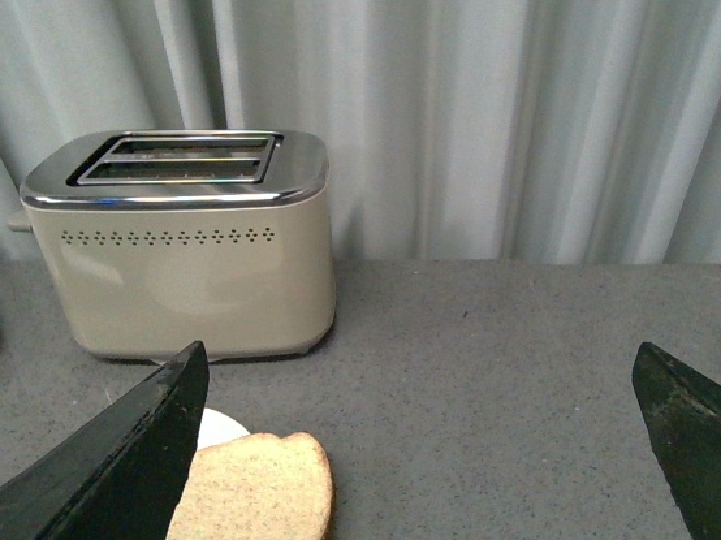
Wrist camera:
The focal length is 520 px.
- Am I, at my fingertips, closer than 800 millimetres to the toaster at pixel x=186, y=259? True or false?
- true
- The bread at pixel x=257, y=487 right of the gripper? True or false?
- false
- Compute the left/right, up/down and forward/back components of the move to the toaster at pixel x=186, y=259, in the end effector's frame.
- left: 15.7 centimetres, then down: 15.8 centimetres, then forward: 28.3 centimetres
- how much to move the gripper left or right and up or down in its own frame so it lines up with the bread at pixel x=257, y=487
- left: 8.5 centimetres, then down: 25.7 centimetres
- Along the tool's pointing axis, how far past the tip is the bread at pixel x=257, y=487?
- 14.6 centimetres
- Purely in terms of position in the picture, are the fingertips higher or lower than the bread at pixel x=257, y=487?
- higher
